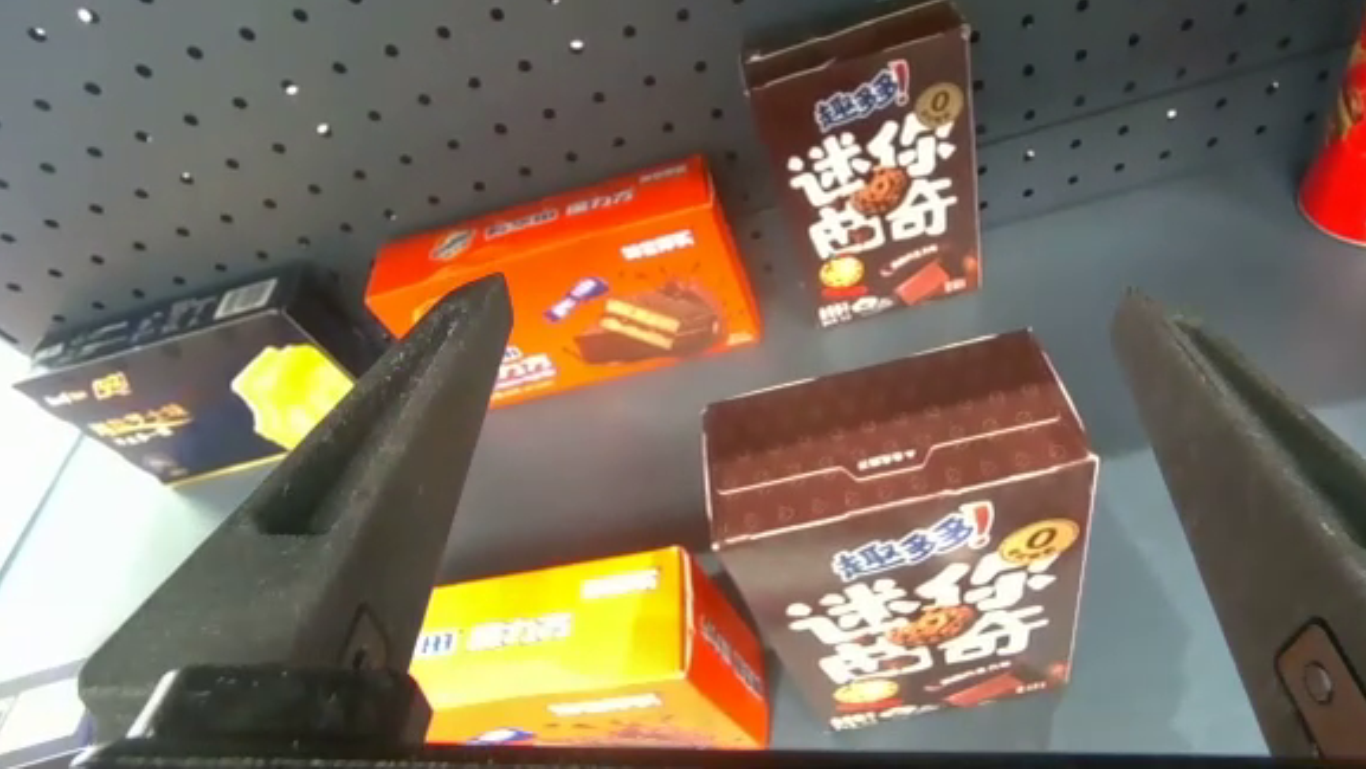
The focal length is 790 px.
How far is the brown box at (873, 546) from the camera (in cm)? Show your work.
Real size ≈ 8.8 cm
Edge pixels: (735, 579), (1092, 495)
Size in the image = √((1092 - 735)² + (579 - 495)²) = 367 px
Depth = focal length × real size / size in the image = 790 × 8.8 / 367 = 18.9 cm
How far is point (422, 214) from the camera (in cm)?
39.7
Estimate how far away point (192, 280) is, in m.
0.406
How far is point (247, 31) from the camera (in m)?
0.323
